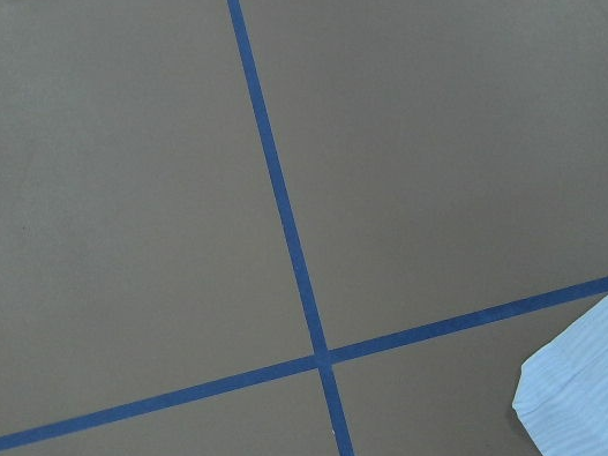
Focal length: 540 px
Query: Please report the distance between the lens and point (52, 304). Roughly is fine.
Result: 416 mm
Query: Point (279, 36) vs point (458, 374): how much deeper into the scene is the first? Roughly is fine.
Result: 69 mm
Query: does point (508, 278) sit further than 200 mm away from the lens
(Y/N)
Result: Y
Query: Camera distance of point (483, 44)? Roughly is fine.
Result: 419 mm
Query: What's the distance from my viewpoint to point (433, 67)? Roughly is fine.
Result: 420 mm
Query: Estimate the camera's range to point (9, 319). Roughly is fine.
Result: 418 mm
